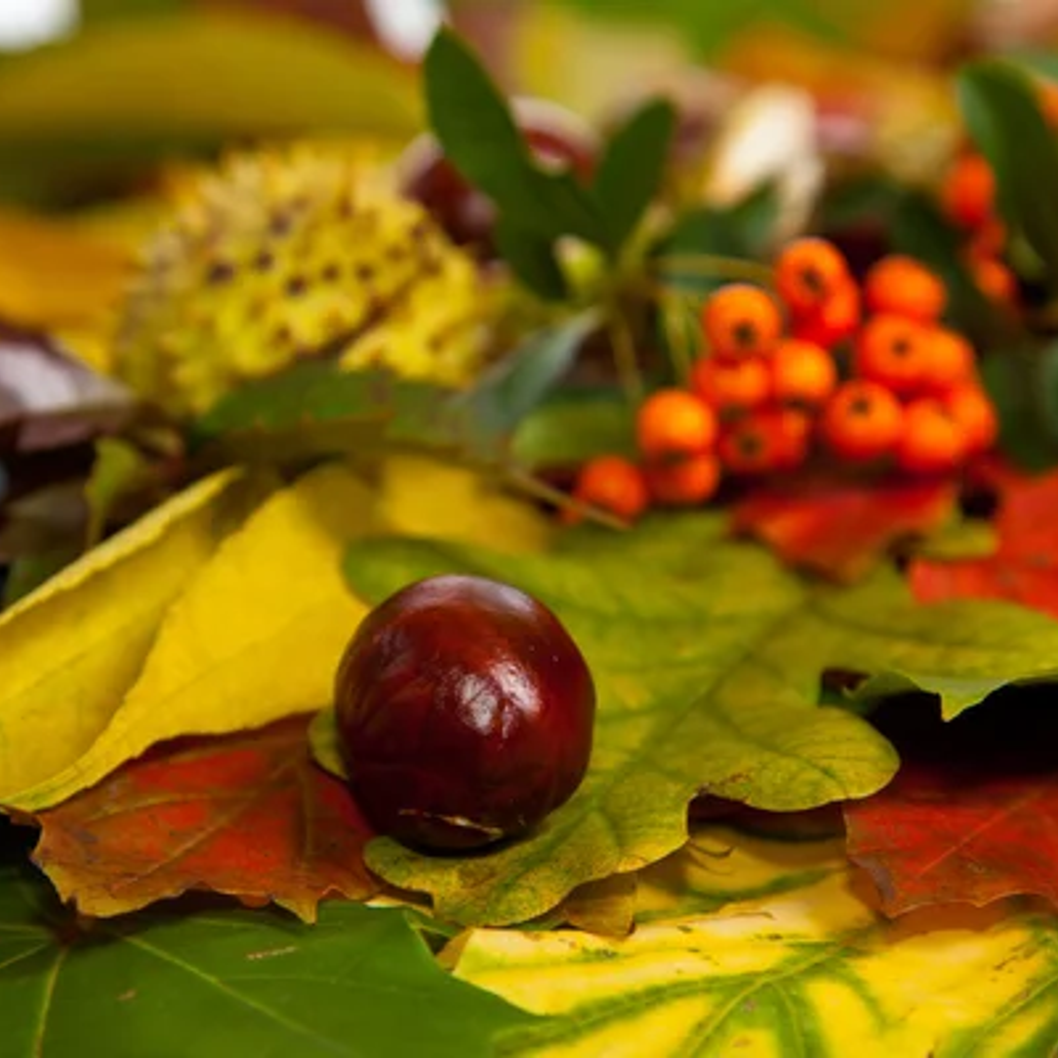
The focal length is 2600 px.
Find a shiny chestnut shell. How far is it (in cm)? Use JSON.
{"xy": [464, 712], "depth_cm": 28.2}
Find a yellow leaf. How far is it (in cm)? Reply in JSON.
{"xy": [279, 607], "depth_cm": 31.8}
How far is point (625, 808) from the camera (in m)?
0.291
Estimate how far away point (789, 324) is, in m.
0.352
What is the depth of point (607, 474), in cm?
35.4
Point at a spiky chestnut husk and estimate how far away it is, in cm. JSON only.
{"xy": [300, 281], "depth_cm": 35.8}
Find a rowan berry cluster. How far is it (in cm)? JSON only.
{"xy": [808, 387], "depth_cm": 34.1}
